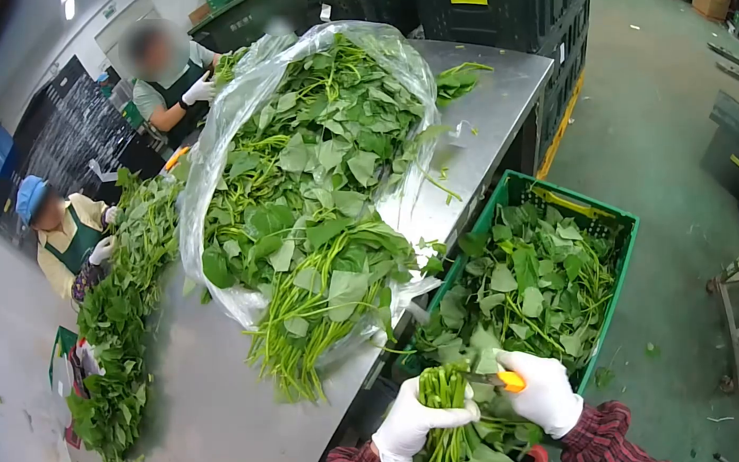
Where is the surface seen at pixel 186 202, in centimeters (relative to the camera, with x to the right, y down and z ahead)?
(-38.0, -6.7, 59.5)

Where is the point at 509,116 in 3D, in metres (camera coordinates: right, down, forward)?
(0.299, -0.267, 0.653)

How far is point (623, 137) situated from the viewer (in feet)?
4.500

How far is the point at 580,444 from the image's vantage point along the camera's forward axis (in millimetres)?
240

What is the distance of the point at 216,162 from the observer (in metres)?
0.639

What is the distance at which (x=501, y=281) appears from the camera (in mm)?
654

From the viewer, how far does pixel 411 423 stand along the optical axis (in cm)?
29.6

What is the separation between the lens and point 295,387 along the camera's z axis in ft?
1.543

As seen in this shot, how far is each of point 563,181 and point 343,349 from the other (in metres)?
1.390

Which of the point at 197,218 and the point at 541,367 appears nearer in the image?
the point at 541,367

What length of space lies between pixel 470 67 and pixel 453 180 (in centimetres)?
41.1

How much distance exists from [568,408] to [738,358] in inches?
51.37

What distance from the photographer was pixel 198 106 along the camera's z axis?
1.259 m

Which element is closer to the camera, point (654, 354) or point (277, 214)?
point (277, 214)

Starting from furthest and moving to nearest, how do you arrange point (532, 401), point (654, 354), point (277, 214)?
1. point (654, 354)
2. point (277, 214)
3. point (532, 401)

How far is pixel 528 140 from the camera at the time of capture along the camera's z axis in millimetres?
1020

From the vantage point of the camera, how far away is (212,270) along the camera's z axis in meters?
0.579

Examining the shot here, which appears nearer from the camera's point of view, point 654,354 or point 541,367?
point 541,367

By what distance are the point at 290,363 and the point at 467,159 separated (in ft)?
1.630

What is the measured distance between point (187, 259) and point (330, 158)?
36.3cm

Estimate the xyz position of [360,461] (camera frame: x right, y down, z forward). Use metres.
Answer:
(-0.023, 0.249, 0.294)

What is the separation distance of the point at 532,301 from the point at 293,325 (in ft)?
1.572

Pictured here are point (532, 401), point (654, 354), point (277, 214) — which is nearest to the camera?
point (532, 401)
